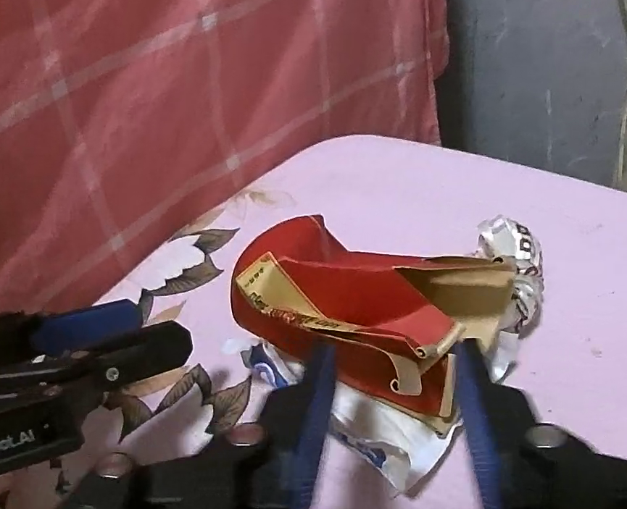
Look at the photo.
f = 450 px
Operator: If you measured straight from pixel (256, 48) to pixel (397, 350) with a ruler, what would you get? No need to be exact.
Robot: approximately 25 cm
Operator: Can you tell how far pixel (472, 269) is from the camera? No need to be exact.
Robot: approximately 14 cm
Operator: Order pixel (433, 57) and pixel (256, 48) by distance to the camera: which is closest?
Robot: pixel (256, 48)
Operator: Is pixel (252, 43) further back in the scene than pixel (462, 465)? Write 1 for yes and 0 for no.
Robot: 1
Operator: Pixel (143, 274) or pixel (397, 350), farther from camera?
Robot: pixel (143, 274)
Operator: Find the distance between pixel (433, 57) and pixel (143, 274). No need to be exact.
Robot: approximately 37 cm
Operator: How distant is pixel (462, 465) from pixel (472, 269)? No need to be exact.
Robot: approximately 7 cm
